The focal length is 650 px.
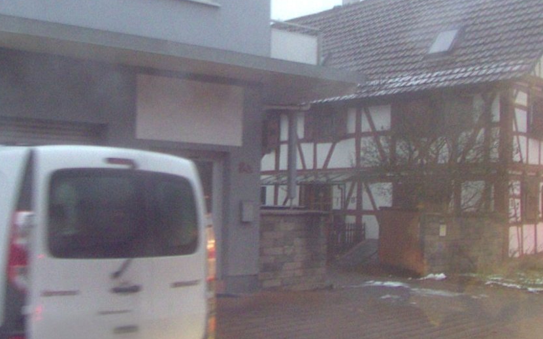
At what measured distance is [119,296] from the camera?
3.94 meters

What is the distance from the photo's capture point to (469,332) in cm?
856

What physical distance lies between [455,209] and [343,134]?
13.4 ft

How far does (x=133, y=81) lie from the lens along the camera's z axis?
30.1 feet

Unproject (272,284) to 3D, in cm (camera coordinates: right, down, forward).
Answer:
(0, 187, 1100)

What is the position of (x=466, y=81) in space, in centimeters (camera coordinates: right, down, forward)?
(484, -210, 1792)

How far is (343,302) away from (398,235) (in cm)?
686

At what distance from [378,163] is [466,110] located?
12.2ft

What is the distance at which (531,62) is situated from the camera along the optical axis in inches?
683

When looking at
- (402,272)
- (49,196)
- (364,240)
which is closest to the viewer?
(49,196)

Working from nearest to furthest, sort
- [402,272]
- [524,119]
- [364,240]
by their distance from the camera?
[402,272] → [524,119] → [364,240]

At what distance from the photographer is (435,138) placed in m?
16.3

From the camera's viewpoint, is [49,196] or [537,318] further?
[537,318]

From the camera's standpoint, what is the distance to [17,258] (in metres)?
3.59

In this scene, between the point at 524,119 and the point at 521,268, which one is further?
the point at 524,119

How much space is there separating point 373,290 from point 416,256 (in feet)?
13.0

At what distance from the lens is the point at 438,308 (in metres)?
10.4

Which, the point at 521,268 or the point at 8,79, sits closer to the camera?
the point at 8,79

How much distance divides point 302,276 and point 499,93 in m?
8.89

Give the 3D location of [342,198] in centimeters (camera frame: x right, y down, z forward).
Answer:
(211, 91, 2086)

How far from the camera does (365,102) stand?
20.3m

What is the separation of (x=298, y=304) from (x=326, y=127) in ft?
40.8

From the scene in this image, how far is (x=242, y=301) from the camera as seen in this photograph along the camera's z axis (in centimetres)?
914
